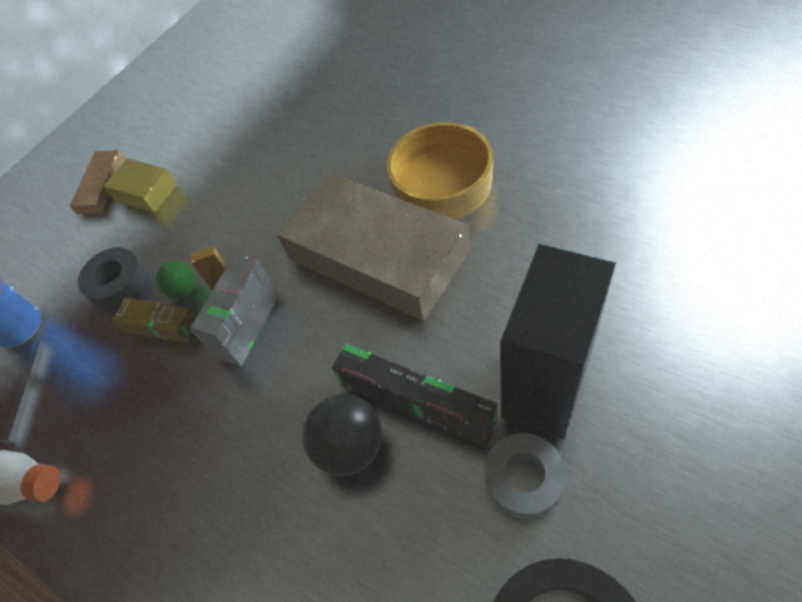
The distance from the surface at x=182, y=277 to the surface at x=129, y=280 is 71 mm.
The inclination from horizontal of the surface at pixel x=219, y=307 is 0°.
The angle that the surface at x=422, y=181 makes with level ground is 0°.
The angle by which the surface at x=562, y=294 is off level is 0°.
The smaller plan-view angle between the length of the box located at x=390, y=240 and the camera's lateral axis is 32°.
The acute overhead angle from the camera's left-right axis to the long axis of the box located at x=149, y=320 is 14°.
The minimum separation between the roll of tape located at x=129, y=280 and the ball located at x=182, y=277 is 32 mm.
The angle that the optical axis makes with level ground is 57°.
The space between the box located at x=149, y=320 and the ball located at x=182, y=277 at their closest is 13 mm.
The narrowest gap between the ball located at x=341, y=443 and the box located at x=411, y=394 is 14 mm.
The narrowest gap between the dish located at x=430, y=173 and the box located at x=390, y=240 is 11 mm.
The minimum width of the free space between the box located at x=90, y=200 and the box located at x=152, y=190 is 10 mm.
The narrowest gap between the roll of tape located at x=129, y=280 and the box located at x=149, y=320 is 19 mm.
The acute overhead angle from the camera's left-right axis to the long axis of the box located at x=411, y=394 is 27°.
